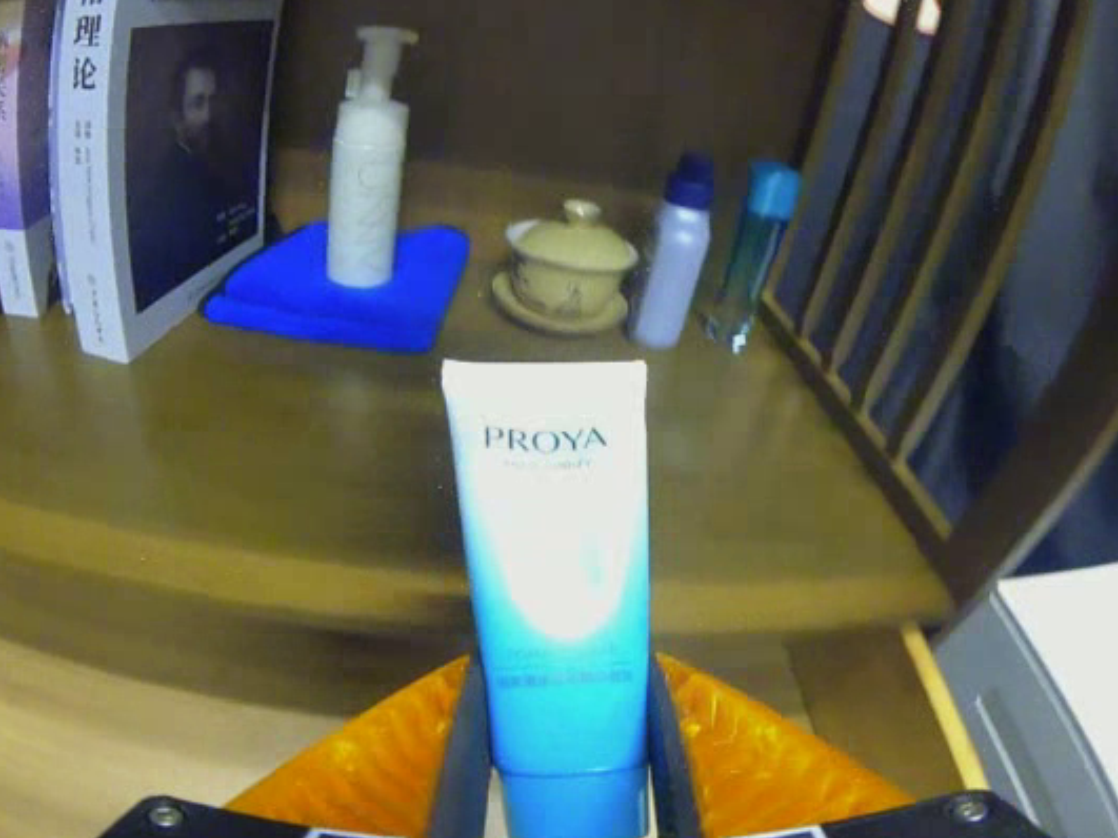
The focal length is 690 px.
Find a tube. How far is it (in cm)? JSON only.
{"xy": [550, 577], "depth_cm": 12.4}
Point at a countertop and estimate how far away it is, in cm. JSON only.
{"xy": [209, 476], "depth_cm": 26.0}
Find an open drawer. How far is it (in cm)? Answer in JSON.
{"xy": [43, 704], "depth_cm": 22.8}
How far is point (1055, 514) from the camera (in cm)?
22.0
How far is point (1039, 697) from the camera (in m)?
0.355
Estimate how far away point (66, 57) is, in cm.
21.8
